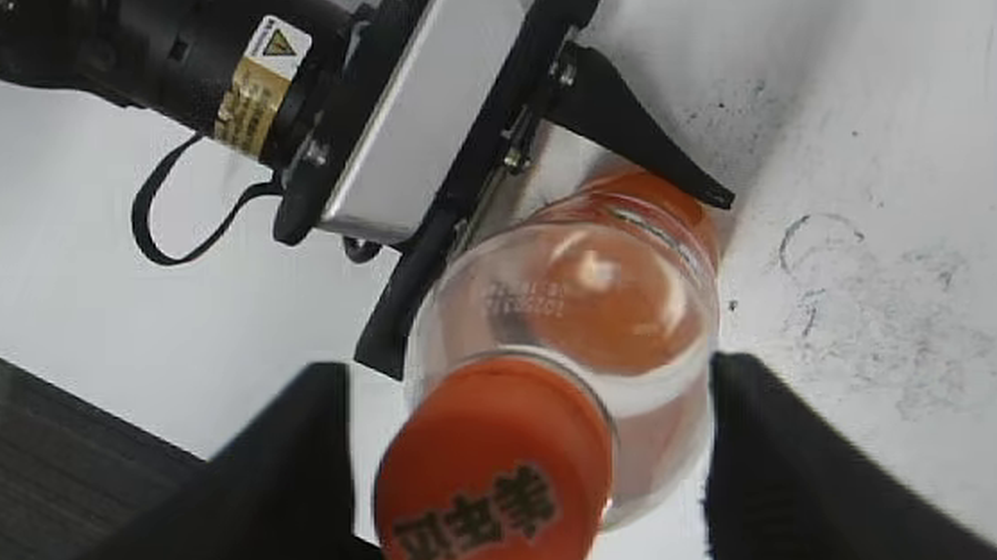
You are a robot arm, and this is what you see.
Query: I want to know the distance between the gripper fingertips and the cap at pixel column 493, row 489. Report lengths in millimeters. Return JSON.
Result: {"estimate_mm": 19}
